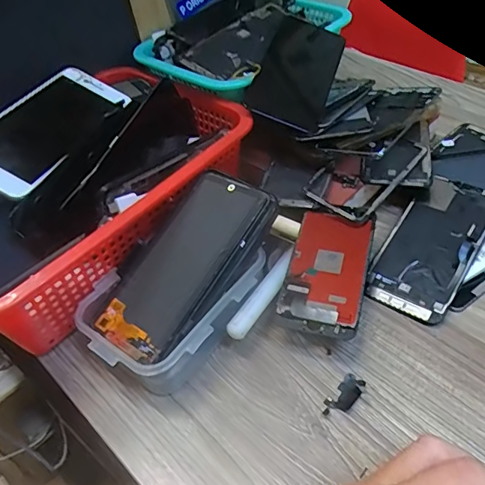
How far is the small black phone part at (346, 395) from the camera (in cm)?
33.8
